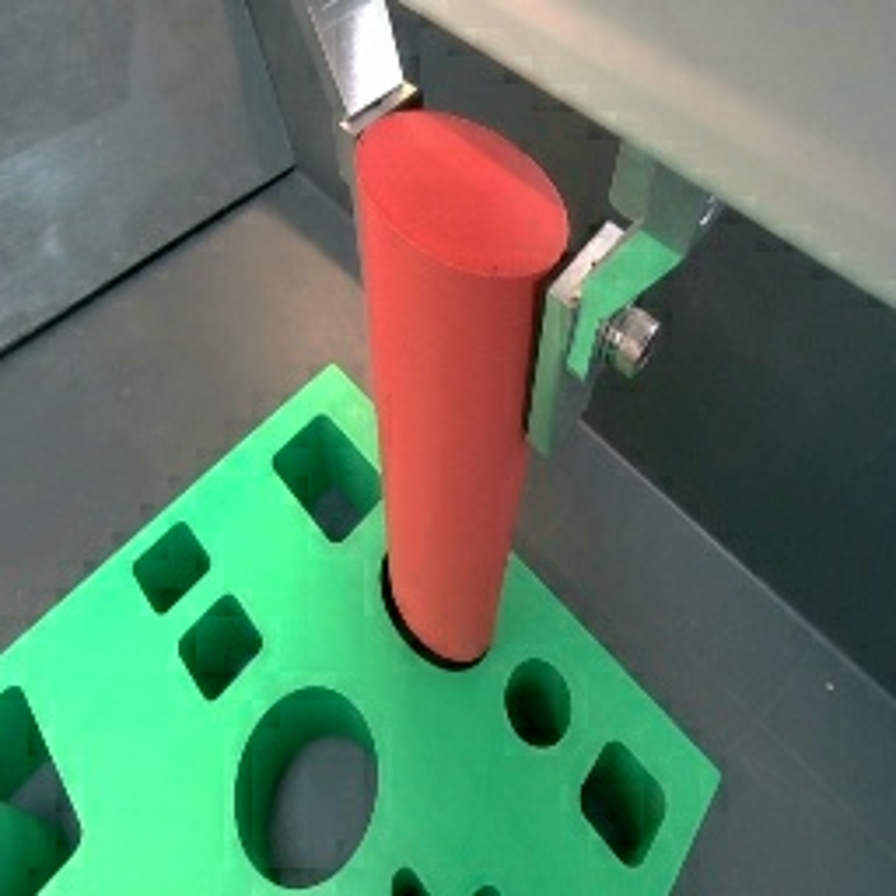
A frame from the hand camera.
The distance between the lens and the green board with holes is 20.9 cm.
